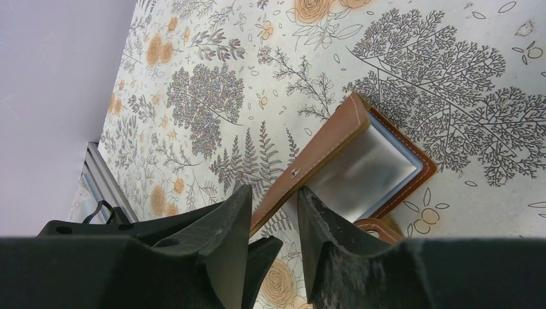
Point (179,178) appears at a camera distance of 33.9 cm.
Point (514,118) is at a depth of 14.2 cm.
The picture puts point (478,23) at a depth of 15.4 cm.
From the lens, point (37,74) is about 46.2 cm away.
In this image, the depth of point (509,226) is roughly 14.0 cm.
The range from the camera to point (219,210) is 10.5 cm.
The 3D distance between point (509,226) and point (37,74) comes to 63.6 cm.
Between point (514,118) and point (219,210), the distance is 15.4 cm.
